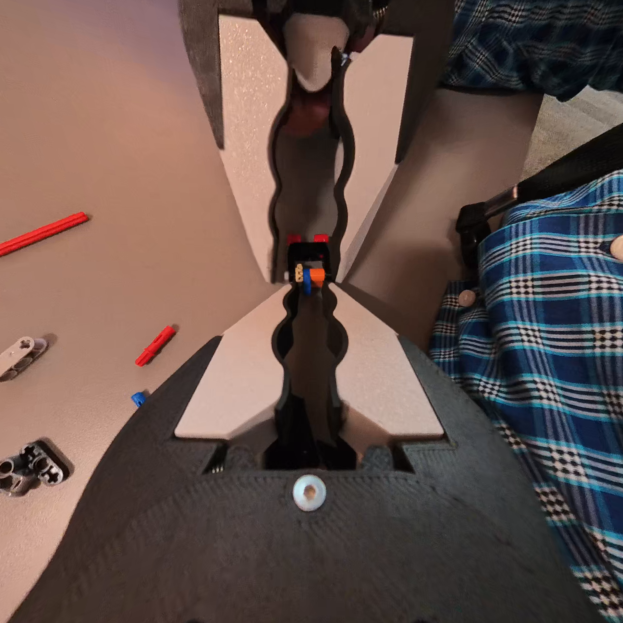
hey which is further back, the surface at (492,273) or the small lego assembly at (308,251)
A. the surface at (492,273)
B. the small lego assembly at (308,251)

B.

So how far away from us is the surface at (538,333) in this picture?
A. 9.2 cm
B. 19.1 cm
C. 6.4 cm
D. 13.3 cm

A.

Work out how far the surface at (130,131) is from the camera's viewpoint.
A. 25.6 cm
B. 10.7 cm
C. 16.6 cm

C.

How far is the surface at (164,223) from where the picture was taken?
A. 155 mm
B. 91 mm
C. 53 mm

A.

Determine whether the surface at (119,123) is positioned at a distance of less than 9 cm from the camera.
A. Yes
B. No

B.

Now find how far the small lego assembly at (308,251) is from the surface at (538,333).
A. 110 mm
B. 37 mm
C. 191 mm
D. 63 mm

A.

